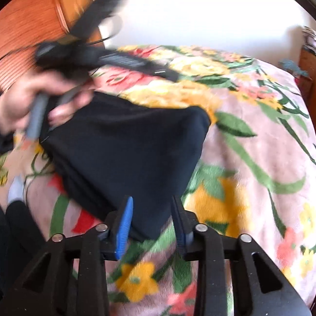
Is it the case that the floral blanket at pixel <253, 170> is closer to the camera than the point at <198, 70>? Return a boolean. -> true
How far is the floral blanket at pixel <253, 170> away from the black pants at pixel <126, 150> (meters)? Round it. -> roughly 0.26 meters
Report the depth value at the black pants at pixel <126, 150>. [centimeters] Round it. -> roughly 29 centimeters
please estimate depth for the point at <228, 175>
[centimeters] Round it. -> roughly 26 centimeters
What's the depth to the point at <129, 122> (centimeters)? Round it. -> roughly 31 centimeters
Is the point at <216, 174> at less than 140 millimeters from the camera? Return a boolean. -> false
